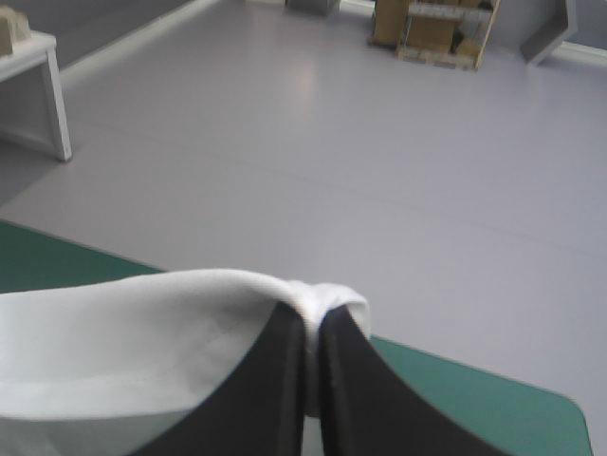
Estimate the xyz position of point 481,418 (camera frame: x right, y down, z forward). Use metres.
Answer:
(0.268, 0.318, 0.709)

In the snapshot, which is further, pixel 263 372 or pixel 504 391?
pixel 504 391

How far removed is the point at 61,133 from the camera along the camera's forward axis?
2.07 m

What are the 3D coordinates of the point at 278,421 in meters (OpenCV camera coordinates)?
(-0.003, 0.031, 0.067)

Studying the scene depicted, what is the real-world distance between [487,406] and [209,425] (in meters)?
0.78

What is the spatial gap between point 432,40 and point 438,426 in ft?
11.25

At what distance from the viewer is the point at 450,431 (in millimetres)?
65

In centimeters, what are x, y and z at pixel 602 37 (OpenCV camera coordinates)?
(238.2, -133.7, 374.7)

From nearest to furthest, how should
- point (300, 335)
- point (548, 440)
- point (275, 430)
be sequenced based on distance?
point (275, 430)
point (300, 335)
point (548, 440)

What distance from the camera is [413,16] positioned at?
3115mm

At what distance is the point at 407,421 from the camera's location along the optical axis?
67 millimetres

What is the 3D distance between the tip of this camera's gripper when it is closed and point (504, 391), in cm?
75.3

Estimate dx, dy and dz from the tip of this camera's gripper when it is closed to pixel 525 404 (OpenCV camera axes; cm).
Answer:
(34.8, 27.7, 61.7)

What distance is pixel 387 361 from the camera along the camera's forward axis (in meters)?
0.77

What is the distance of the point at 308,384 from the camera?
11.4cm

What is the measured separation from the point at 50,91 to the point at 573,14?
3.29m

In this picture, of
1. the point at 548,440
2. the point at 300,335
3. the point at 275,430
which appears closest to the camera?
the point at 275,430

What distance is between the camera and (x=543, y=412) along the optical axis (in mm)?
731

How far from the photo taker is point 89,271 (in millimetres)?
785

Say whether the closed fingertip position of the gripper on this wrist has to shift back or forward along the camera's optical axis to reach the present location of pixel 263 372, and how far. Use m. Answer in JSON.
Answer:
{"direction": "back", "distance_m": 0.040}

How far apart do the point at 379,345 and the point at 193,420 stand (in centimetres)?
77.0

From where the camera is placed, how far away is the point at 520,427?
70.6 cm

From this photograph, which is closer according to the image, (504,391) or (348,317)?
(348,317)

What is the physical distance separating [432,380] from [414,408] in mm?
750

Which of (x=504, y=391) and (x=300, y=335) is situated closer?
(x=300, y=335)

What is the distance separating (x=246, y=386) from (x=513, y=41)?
13.364 feet
